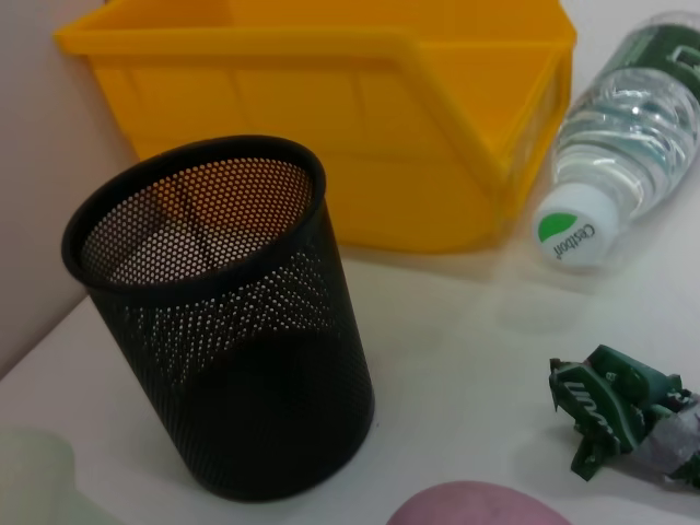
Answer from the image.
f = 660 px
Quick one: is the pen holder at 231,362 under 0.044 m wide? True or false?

False.

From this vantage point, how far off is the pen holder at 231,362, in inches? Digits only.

7.9

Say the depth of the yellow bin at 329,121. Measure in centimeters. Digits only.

29.0

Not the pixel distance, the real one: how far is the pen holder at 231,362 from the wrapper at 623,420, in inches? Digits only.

4.9

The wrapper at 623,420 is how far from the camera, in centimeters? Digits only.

21.1

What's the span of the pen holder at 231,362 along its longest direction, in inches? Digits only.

5.1

